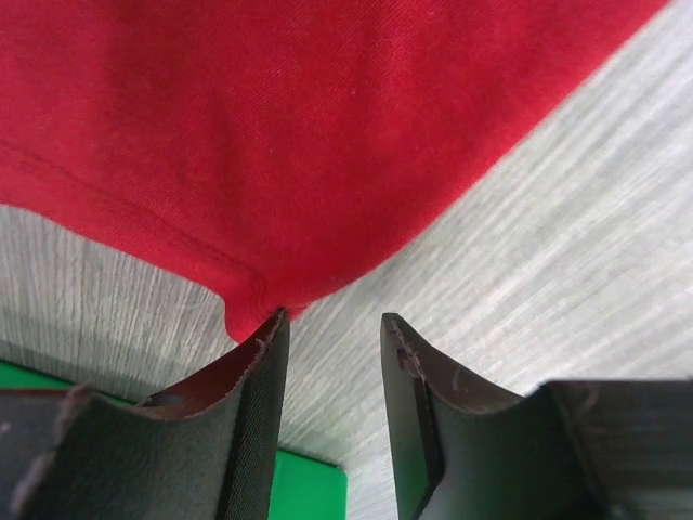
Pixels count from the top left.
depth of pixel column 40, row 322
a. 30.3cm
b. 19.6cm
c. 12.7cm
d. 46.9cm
b
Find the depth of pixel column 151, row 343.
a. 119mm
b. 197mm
b
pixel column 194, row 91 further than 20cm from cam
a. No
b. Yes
a
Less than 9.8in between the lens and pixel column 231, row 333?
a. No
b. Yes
b
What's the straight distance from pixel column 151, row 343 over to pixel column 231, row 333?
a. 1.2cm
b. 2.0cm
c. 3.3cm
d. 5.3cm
d
